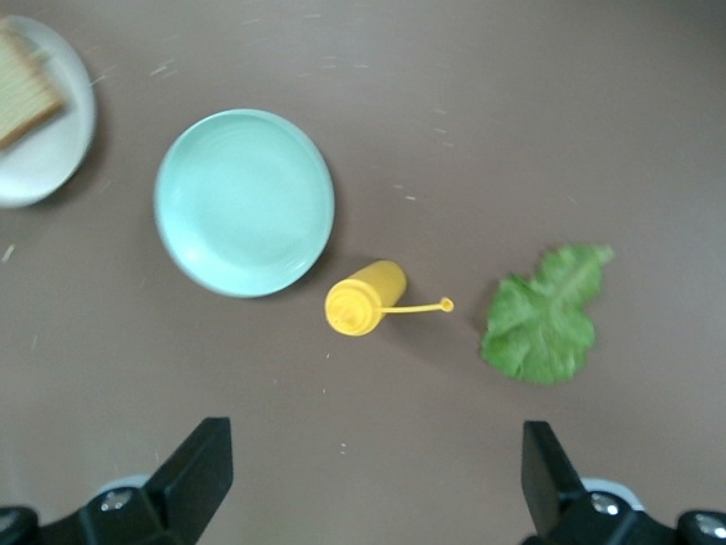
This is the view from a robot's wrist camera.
How far from the tips of my gripper is the lettuce seen at (545, 318) (cm)? Leave out the unit.

36.8

